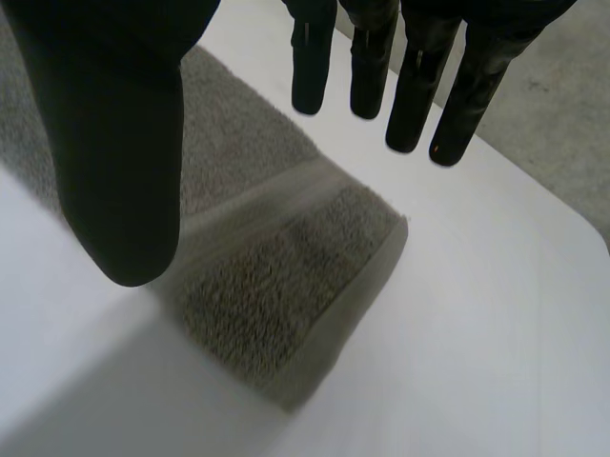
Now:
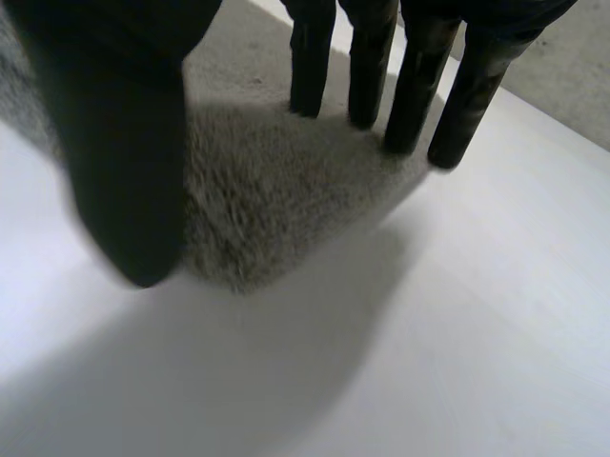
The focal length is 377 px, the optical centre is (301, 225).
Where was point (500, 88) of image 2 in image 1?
hidden
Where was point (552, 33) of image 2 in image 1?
hidden
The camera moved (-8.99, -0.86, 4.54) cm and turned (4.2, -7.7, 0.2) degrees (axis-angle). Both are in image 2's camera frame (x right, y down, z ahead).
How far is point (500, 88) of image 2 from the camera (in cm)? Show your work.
Match in image 1: hidden, so can't triangulate
Depth: about 58.6 cm
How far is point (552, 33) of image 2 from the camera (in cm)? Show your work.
Match in image 1: hidden, so can't triangulate
Depth: about 54.3 cm
